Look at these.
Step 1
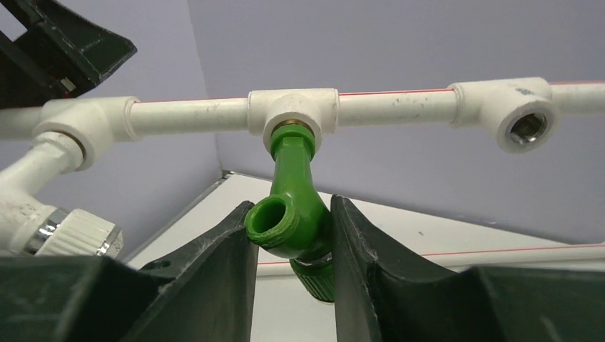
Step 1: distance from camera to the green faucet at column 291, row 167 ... 15.3 cm
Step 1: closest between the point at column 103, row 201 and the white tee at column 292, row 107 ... the white tee at column 292, row 107
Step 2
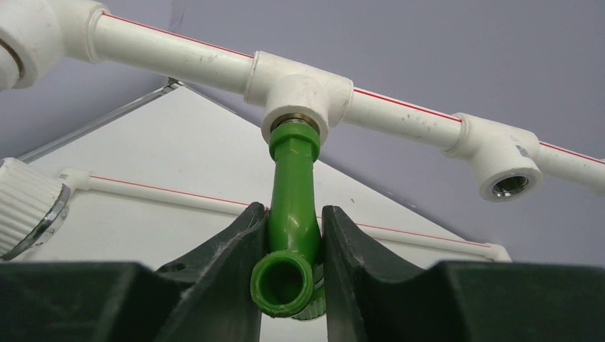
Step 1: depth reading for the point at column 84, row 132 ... 19.7 cm
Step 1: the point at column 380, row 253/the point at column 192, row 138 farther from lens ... the point at column 192, row 138
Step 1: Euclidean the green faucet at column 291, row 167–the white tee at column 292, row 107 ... 5.6 cm
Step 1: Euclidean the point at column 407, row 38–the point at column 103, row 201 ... 65.6 cm
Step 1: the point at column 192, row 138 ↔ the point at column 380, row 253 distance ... 79.4 cm
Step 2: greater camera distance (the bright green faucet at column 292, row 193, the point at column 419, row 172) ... the point at column 419, row 172
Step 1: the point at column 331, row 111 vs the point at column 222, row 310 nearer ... the point at column 222, row 310
